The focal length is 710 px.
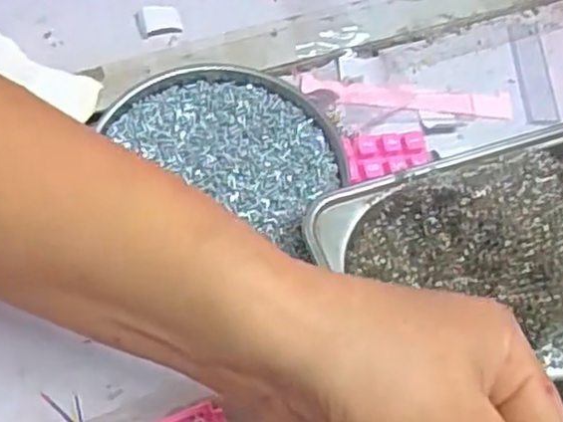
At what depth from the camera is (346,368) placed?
20.5 centimetres

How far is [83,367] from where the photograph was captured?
1.117ft

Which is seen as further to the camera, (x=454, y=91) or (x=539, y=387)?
(x=454, y=91)

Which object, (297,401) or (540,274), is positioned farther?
(540,274)

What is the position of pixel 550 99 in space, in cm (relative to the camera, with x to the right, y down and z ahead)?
(16.3, -6.8, 44.1)

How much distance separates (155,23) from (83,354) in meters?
0.204

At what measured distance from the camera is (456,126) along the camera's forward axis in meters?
0.422

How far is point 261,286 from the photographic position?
0.217 m

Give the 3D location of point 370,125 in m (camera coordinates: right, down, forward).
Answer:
(0.051, -0.049, 0.414)

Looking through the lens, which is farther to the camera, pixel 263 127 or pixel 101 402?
pixel 263 127

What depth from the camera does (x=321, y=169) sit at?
0.384 meters

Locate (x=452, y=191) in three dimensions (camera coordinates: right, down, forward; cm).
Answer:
(8.3, -0.9, 35.1)

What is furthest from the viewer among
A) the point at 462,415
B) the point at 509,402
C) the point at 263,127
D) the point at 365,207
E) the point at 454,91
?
the point at 454,91

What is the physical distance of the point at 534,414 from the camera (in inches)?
9.02

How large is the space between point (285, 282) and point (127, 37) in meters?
0.258

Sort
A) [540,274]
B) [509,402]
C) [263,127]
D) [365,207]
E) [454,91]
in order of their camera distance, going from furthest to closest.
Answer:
[454,91] > [263,127] > [365,207] > [540,274] > [509,402]

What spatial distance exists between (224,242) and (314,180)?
169 millimetres

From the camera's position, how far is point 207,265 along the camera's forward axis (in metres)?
0.216

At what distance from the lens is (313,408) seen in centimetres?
21.3

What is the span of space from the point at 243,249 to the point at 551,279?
16.4 centimetres

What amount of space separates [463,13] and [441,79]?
0.053m

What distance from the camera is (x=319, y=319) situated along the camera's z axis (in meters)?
0.211

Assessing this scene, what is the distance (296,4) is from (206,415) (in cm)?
26.5
